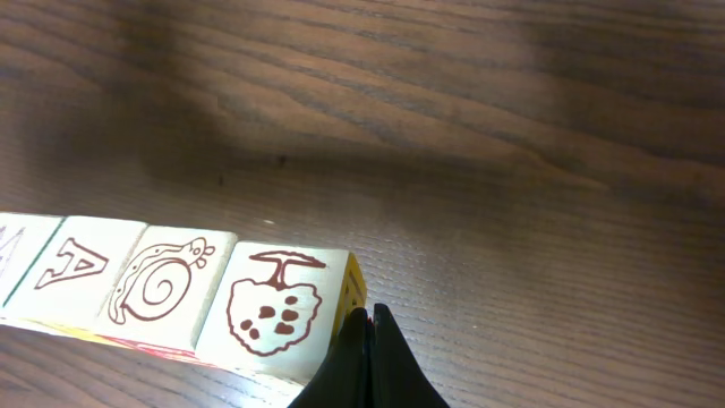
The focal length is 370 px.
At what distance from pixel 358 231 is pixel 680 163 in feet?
0.503

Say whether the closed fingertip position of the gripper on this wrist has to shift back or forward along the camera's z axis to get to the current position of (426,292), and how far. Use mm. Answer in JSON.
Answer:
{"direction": "forward", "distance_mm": 85}

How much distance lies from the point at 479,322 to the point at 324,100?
0.454 feet

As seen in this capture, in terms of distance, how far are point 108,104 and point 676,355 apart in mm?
325

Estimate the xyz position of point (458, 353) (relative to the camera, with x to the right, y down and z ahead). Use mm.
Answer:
(47, 72, 175)

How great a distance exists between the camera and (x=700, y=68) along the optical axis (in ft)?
0.559

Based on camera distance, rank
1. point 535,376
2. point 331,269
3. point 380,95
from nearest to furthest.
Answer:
point 331,269
point 535,376
point 380,95

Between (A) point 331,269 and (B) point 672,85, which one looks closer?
(A) point 331,269

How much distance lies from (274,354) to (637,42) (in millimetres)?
212

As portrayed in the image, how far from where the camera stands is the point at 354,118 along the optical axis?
196mm

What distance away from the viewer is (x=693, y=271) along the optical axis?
16.2 centimetres

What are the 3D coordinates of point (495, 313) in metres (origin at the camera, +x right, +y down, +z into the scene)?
(0.065, 0.053, 0.174)

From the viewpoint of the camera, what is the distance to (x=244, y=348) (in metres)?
0.086

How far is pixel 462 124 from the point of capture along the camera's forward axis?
18.6 centimetres

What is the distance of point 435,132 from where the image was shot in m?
0.188

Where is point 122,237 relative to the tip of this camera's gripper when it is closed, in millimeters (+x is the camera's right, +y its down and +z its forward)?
(-69, -25, 12)

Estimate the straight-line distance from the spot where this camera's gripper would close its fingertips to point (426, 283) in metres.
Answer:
0.092

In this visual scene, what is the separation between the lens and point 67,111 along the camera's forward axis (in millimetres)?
227

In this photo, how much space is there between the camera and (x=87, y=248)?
106 mm

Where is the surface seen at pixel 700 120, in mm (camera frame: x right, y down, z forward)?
(158, -38, 168)

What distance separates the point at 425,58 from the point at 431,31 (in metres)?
0.015

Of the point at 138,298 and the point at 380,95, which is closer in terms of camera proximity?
the point at 138,298

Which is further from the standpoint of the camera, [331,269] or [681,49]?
[681,49]

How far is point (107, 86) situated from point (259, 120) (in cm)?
10.5

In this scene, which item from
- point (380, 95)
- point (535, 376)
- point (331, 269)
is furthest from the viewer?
point (380, 95)

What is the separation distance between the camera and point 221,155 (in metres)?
0.206

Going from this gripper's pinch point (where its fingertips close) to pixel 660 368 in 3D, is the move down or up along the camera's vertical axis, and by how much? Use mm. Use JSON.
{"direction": "down", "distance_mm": 38}
